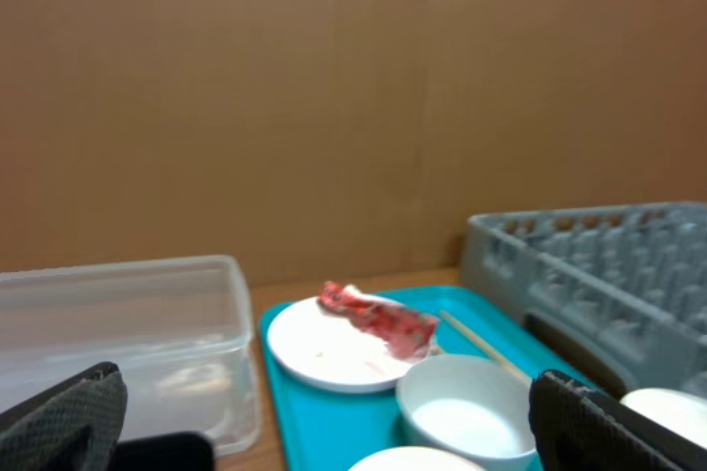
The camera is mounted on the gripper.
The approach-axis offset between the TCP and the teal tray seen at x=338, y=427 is 195 millimetres.
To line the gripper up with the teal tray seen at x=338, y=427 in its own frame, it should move 8 millimetres right and 247 millimetres down.
